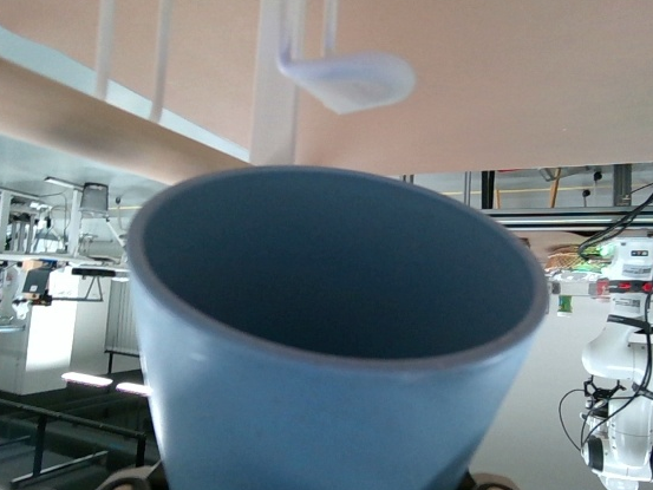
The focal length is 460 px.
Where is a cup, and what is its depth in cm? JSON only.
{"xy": [331, 363], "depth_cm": 6.4}
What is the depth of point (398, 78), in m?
0.144
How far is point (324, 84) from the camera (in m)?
0.145
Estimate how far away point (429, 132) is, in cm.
55.6
